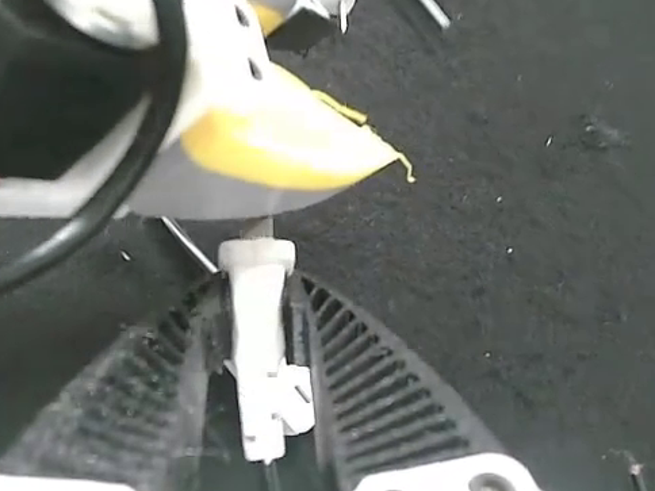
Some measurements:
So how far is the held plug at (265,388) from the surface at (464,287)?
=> Approx. 13.8 cm
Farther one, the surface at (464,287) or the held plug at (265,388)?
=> The surface at (464,287)
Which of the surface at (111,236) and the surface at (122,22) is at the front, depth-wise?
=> The surface at (122,22)
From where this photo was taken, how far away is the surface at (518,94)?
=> Approx. 28.7 cm
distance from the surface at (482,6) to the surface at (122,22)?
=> Approx. 26.3 cm
